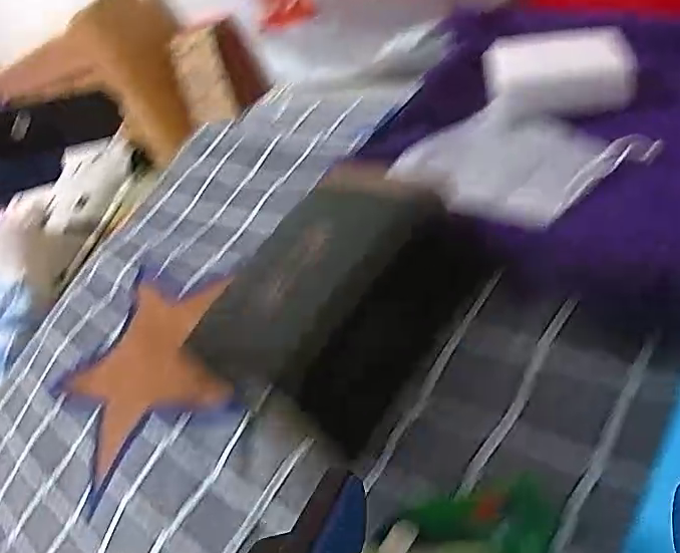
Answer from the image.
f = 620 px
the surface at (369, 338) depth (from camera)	25 cm.
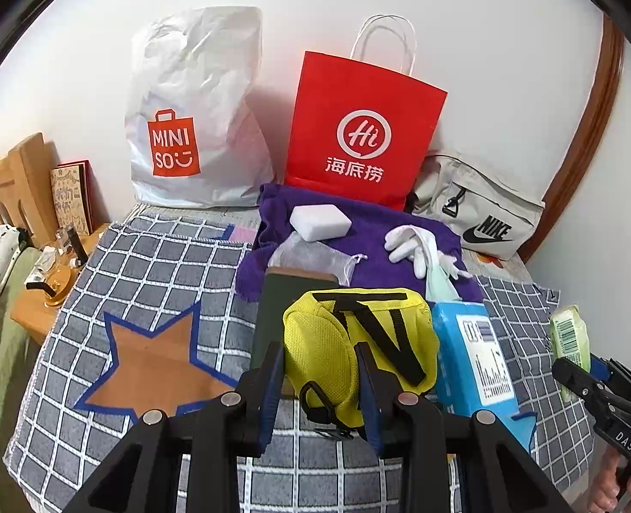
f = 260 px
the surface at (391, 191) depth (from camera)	45 cm.
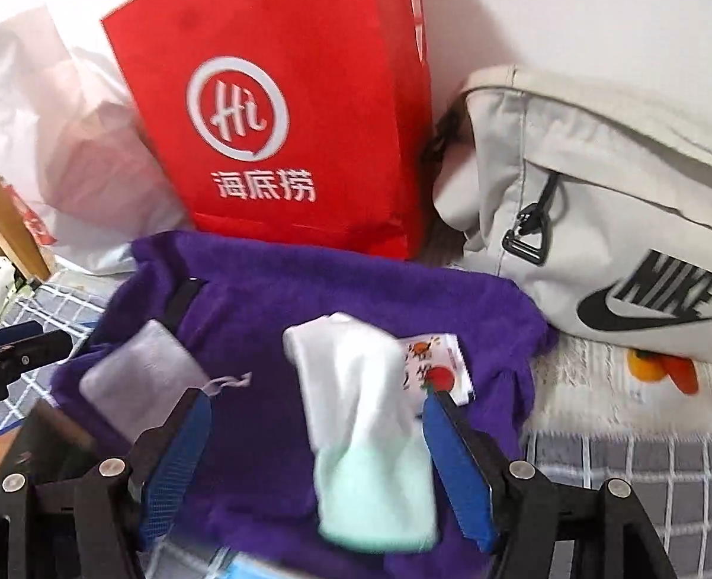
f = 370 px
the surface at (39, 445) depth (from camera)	16 cm.
